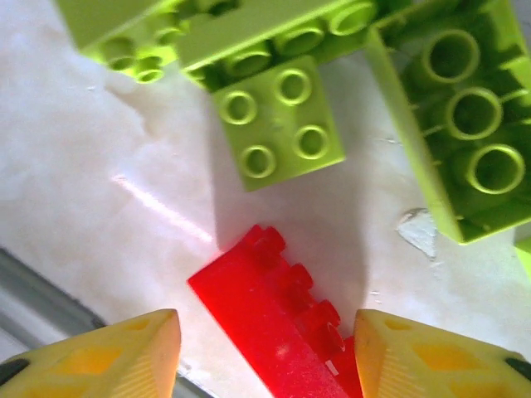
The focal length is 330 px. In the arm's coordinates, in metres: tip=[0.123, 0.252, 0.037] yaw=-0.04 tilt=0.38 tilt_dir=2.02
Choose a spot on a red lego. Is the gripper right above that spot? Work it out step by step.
Red lego: pixel (257, 296)
Going straight down, the gripper lands at: (269, 322)
Error right in the image ≈ -0.003 m
Error up in the image ≈ 0.008 m
Image right, in the arm's axes = (cos(yaw), sin(yaw)) = (cos(-0.04), sin(-0.04)) = (0.999, -0.040)
Image up, in the arm's axes = (-sin(yaw), cos(yaw)) = (0.040, 0.999)
Move = error right * image right + error up * image up = -0.003 * (0.999, -0.040) + 0.008 * (0.040, 0.999) = (-0.003, 0.008) m
Target = tip + move = (0.123, 0.252) + (-0.003, 0.008) = (0.120, 0.260) m
Distance to move = sqrt((-0.003)^2 + 0.008^2) = 0.009 m
Lined up (within 0.02 m)? 0.009 < 0.02, so yes
